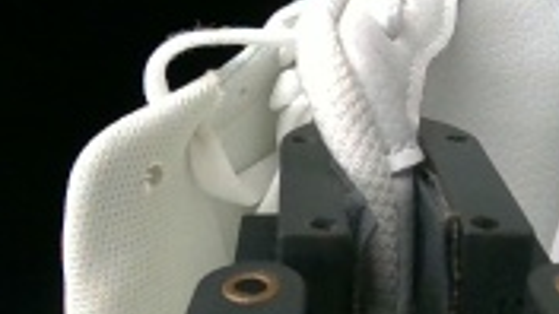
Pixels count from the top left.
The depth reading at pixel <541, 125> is 14.5cm.
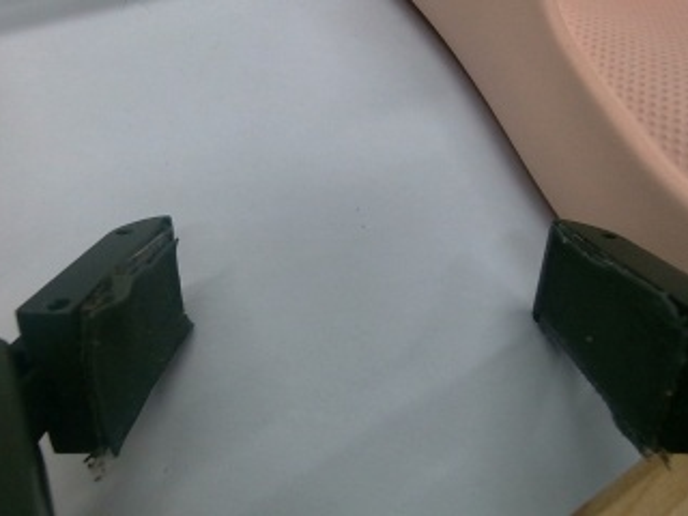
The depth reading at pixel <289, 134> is 13.7cm.
